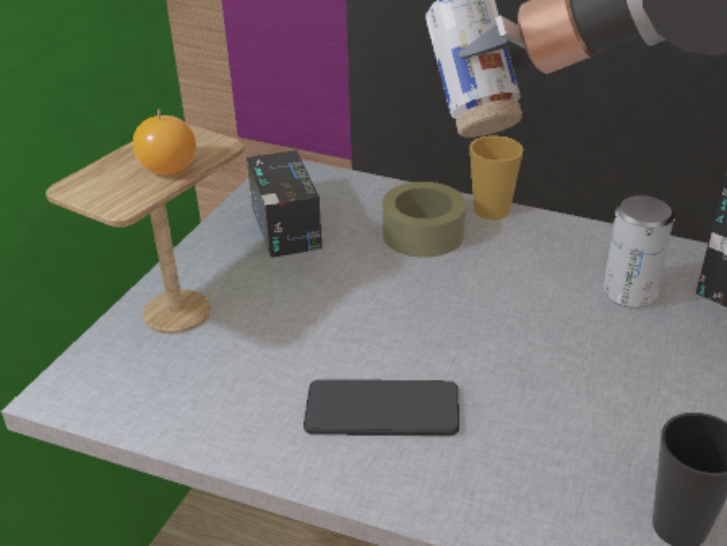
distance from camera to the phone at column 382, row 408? The depth is 92.1 centimeters.
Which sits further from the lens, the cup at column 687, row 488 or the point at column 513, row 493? The point at column 513, row 493.
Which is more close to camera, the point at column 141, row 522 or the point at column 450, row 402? Pretty sure it's the point at column 450, row 402.
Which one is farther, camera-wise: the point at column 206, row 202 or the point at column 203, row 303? It would be the point at column 206, row 202.
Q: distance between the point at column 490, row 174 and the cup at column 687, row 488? Estimated: 55.1 centimeters.
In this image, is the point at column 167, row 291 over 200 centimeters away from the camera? no
